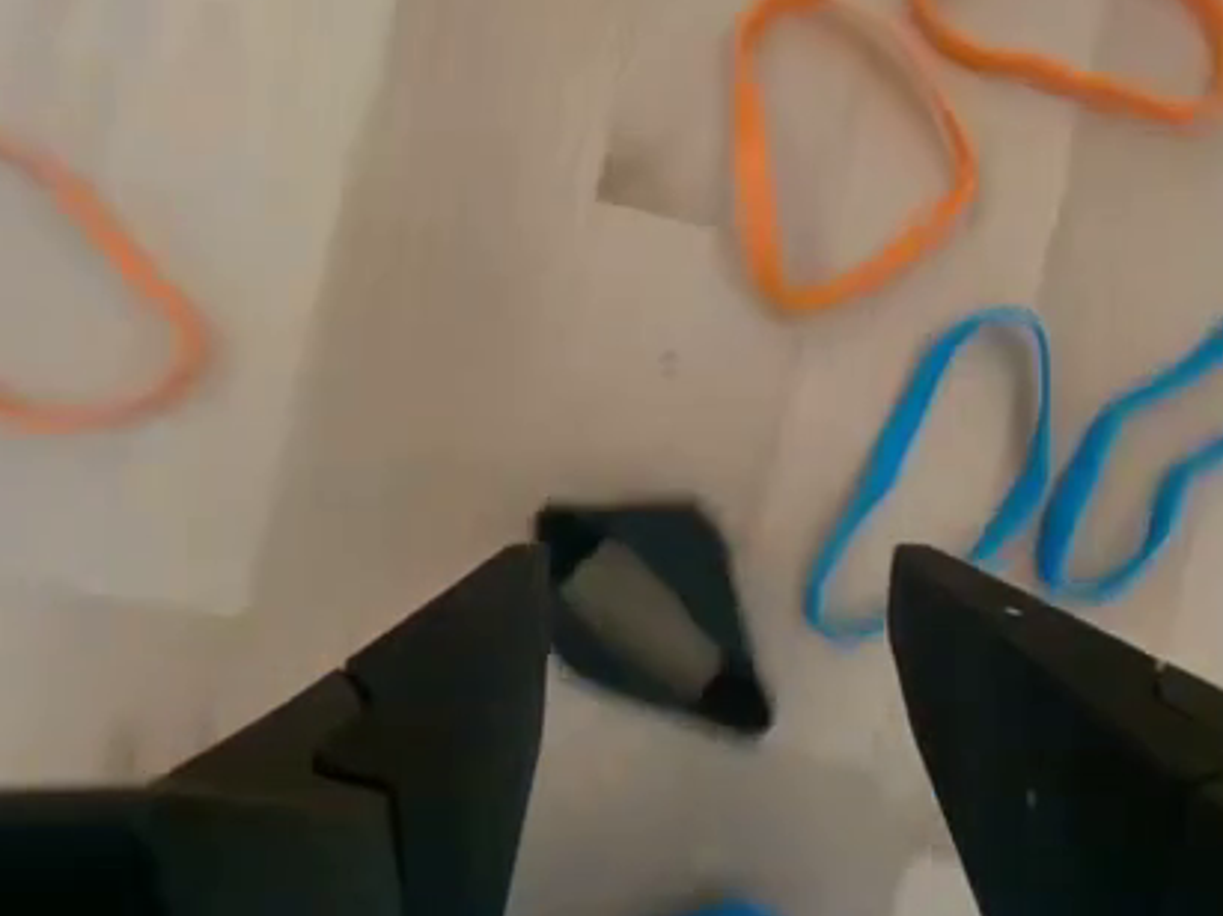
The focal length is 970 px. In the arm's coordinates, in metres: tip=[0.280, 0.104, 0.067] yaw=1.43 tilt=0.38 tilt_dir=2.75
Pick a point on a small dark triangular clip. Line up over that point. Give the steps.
Small dark triangular clip: at (647, 617)
Where the gripper would land: (654, 520)
Gap right in the picture ≈ -0.001 m
Gap up in the picture ≈ -0.018 m
Picture right, in the arm's axes = (cos(yaw), sin(yaw)) = (cos(1.43), sin(1.43)) = (0.140, 0.990)
Picture up, in the arm's axes = (-sin(yaw), cos(yaw)) = (-0.990, 0.140)
Move = gap right × picture right + gap up × picture up = -0.001 × (0.140, 0.990) + (-0.018) × (-0.990, 0.140) = (0.018, -0.004) m
Goal = tip + move = (0.280, 0.104) + (0.018, -0.004) = (0.298, 0.100) m
Length of the move = √(0.018² + (-0.004)²) = 0.018 m
Lined up before the move (within 0.02 m)? 0.018 < 0.02, so yes
